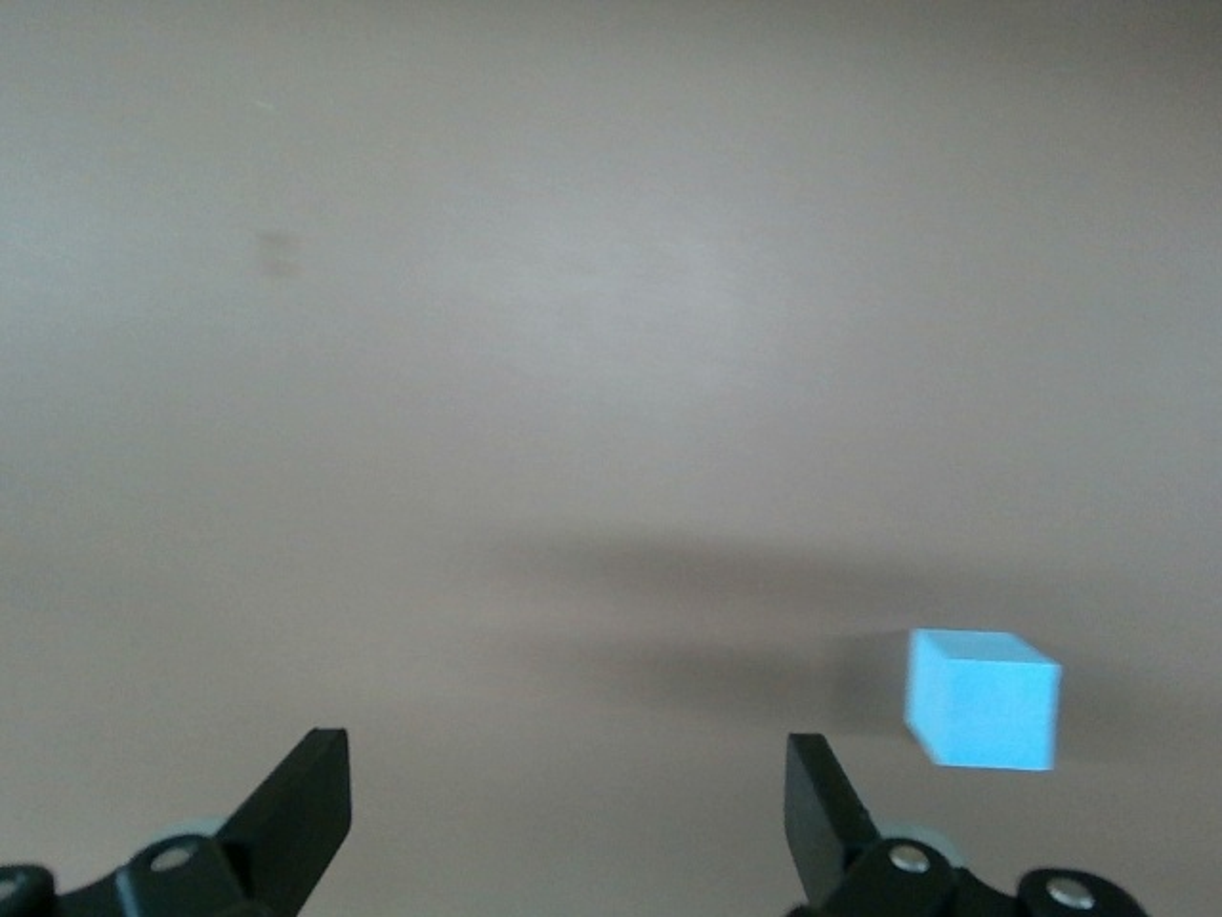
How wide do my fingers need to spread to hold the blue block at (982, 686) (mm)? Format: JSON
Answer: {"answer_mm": 82}
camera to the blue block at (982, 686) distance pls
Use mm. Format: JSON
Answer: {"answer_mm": 410}
